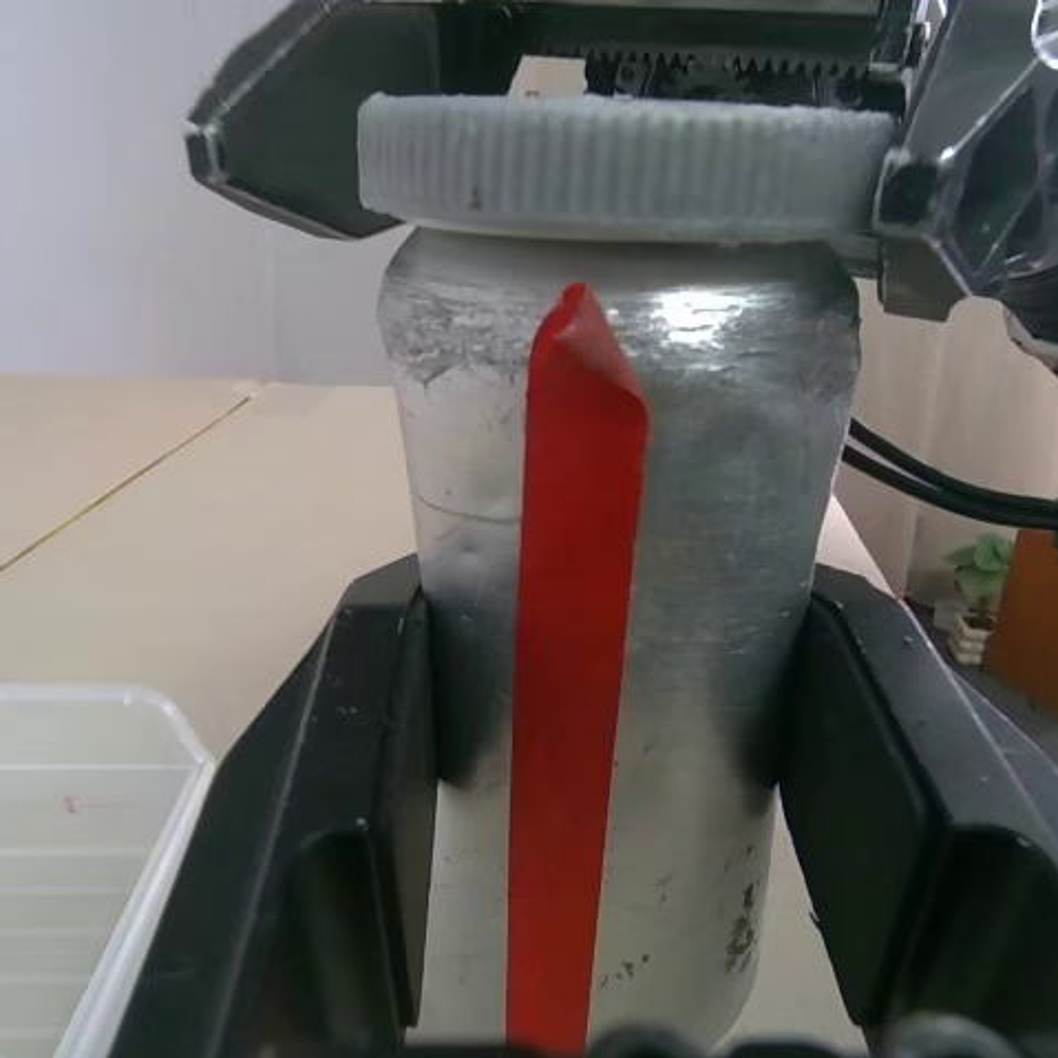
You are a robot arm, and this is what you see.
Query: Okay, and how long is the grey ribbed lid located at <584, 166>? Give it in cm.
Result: 3.9
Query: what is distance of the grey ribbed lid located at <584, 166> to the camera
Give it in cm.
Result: 6.0
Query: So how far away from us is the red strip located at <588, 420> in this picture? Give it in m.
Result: 0.064
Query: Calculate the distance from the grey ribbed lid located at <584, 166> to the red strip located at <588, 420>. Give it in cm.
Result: 1.8
